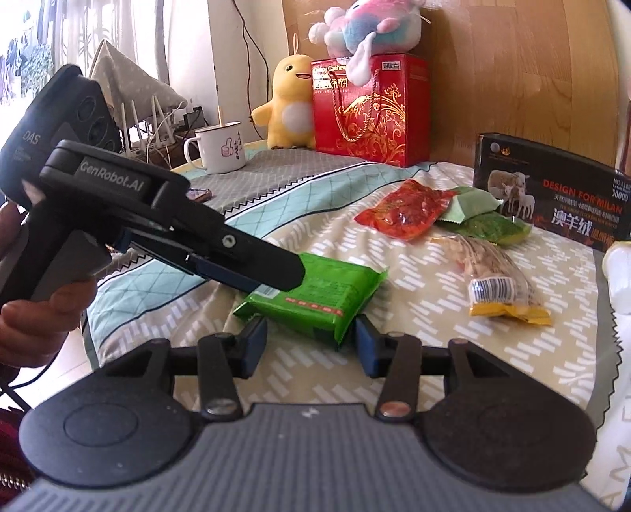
Pixel (443, 141) is how far from the camera? Report lengths in m. A rough figure will do.
0.48 m
How far does the camera sit from pixel (403, 441)? Report lengths in m. A rough figure will do.
0.05 m
Depth comparison between pixel (400, 89) and pixel (189, 314): which is farther?
pixel (400, 89)
Compare pixel (427, 102) with pixel (83, 426): which one is closer to the camera?
pixel (83, 426)
please estimate depth for pixel (510, 212)
Report lengths in m. A rough figure will do.
0.26 m
